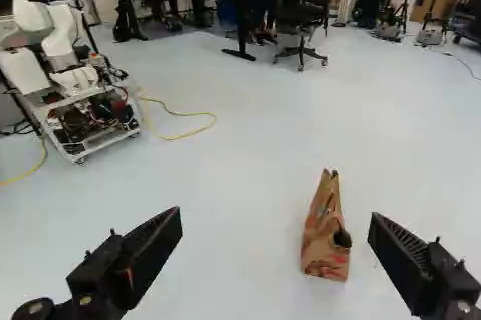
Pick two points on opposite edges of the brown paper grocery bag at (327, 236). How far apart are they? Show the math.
Real span ~ 41.7 cm
Edges: (323, 277), (335, 170)
Span in pixels = sqrt((335 - 323)**2 + (277 - 170)**2) = 108 px
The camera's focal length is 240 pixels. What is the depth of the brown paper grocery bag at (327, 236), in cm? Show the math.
Depth = focal length * real span / span in pixels = 240 * 41.7 / 108 = 92.7 cm
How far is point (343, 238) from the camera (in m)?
0.772
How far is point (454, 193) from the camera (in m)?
1.323
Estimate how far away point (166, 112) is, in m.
1.910
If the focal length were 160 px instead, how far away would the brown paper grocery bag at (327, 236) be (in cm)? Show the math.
Depth = focal length * real span / span in pixels = 160 * 41.7 / 108 = 61.8 cm
